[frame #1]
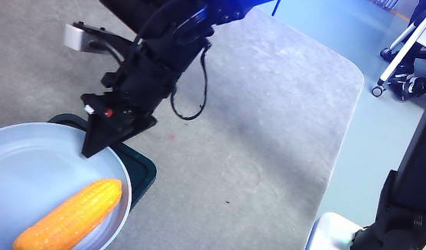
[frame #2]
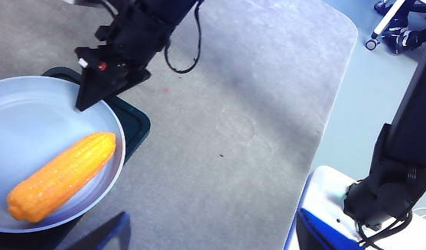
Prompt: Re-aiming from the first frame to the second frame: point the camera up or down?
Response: Down

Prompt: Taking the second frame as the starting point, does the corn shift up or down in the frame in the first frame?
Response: Down

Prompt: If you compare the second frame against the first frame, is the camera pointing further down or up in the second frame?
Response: Down

